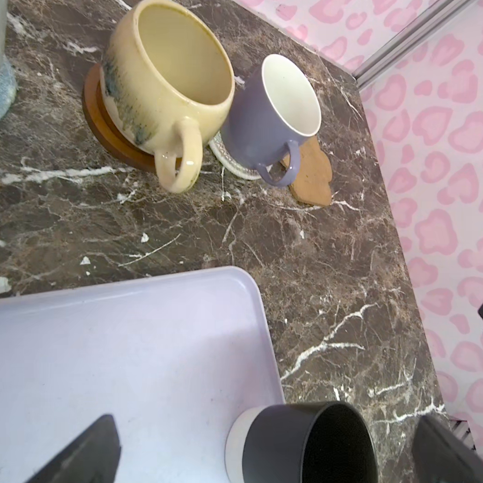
I'm about to grab the pale yellow cup at pixel (153, 94). How wide is it, in cm? Just the number.
=> 11.0
dist the lavender cup at pixel (273, 119) to the brown coaster at pixel (123, 150), in cm? Just the number.
=> 14.3
